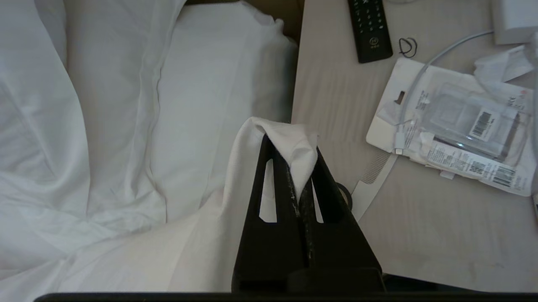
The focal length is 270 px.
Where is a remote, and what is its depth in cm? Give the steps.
Pixel: (368, 21)
Endpoints: (353, 32), (386, 25)
Apparent size = sqrt((386 - 353)**2 + (32 - 25)**2) = 34 px
True size ~ 4.8 cm
Depth = focal length * true size / apparent size = 270 * 4.8 / 34 = 38.1 cm
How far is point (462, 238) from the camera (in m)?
0.328
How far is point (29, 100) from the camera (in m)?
0.261
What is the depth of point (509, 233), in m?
0.320
